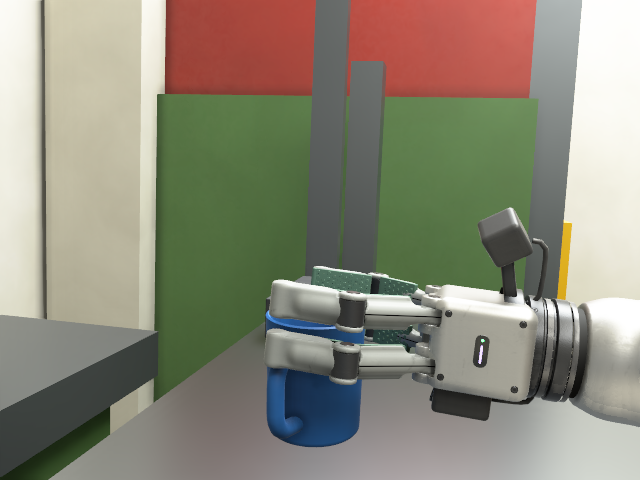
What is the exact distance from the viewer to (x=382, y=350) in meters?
0.35

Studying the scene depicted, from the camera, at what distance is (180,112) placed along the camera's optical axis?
189.1cm

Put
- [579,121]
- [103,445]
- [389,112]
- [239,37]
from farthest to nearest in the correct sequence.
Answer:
[579,121]
[239,37]
[389,112]
[103,445]

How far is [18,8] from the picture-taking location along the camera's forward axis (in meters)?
1.77

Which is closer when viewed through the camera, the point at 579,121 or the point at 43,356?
the point at 43,356

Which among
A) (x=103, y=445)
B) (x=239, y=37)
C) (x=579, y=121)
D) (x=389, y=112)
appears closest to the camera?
(x=103, y=445)

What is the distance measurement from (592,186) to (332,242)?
5.159 ft

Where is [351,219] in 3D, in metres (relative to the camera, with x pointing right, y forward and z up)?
(0.080, 1.528, 0.052)

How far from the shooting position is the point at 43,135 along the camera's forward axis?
191.3cm

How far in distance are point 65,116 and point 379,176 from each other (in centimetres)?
102.7

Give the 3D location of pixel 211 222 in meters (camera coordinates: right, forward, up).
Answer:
(-0.345, 1.903, 0.056)

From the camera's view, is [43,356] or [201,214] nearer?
[43,356]

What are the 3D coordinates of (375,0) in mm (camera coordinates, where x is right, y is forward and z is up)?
(164, 1774, 709)

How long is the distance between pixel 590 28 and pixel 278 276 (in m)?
1.62

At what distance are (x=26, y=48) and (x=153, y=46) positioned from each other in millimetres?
375

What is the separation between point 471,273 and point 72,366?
3.909 feet

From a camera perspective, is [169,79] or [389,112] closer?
[389,112]

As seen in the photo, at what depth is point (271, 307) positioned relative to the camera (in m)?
0.35

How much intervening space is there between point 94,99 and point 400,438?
63.53 inches

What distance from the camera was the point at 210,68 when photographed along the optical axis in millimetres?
1907

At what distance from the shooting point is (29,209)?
187.2 centimetres

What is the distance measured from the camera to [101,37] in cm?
181.8

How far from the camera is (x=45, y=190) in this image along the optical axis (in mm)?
1939
